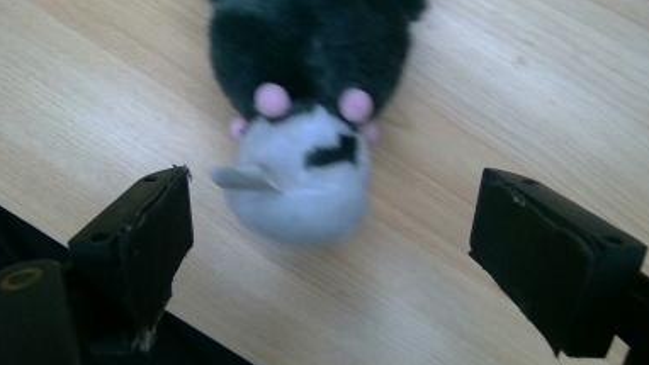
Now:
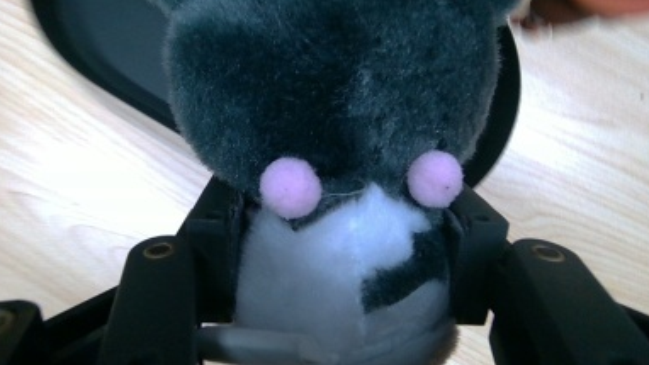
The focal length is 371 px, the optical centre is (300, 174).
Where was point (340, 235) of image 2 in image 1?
moved
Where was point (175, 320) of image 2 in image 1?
on the gripper
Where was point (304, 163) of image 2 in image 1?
moved
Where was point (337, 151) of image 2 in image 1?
moved
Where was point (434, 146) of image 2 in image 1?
moved
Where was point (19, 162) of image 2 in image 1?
out of view
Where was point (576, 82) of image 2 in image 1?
out of view
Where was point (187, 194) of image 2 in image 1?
out of view
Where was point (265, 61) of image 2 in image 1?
moved
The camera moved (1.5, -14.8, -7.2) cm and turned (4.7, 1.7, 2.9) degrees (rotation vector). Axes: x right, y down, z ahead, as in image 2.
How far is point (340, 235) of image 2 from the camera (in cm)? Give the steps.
In image 1: it moved, so can't triangulate
Depth by eye ≈ 7.1 cm
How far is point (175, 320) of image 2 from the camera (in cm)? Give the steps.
In image 1: it moves with the camera, so can't triangulate
Depth by eye ≈ 5.5 cm
